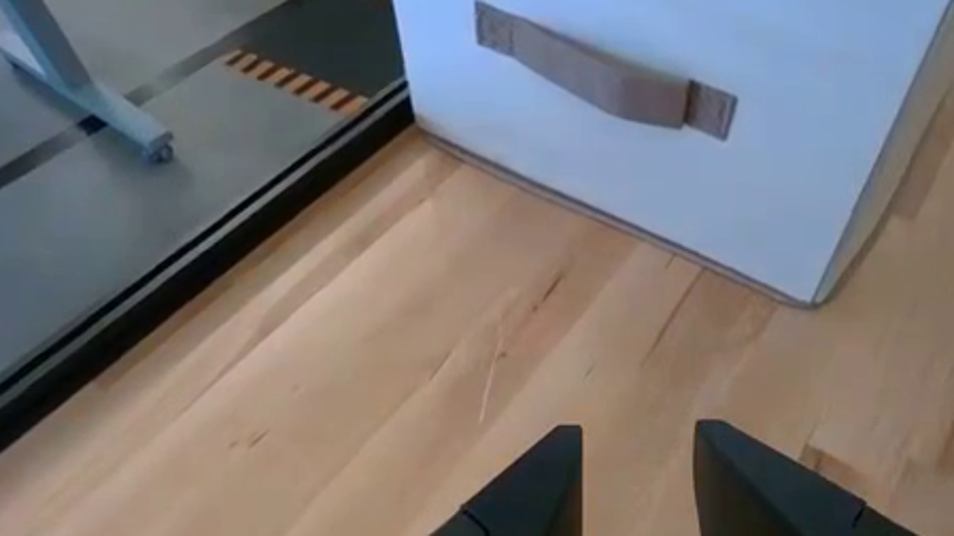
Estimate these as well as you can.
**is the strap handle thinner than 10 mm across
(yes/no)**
No

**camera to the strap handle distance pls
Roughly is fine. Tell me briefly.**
The range from the camera to the strap handle is 327 mm.

